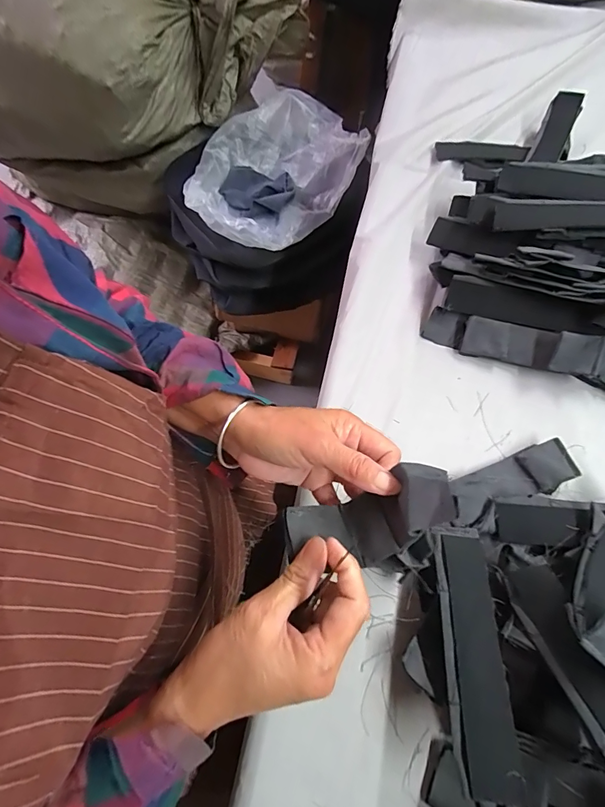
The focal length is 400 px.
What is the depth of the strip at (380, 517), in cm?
25.6
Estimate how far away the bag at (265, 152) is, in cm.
91.6
